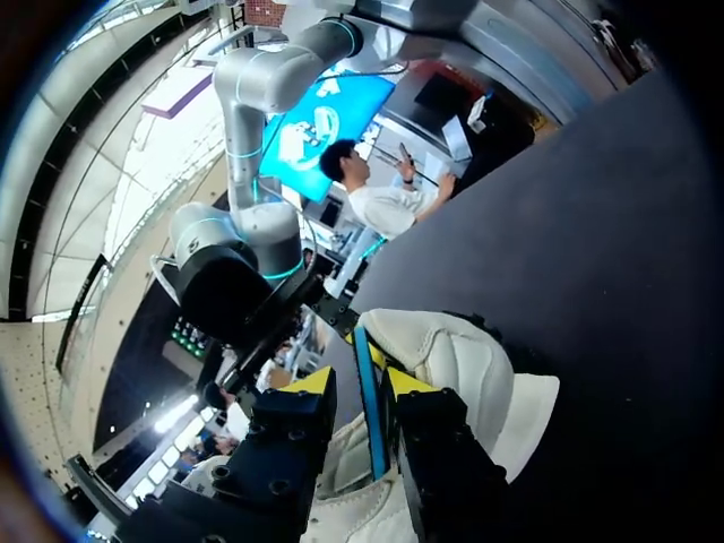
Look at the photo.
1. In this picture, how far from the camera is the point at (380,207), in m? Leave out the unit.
1.118
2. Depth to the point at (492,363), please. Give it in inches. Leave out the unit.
4.0
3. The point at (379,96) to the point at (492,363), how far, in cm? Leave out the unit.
172.9
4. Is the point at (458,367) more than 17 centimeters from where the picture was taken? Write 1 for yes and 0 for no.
0
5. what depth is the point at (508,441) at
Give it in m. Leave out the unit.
0.090
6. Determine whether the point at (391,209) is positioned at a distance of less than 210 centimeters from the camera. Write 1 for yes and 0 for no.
1
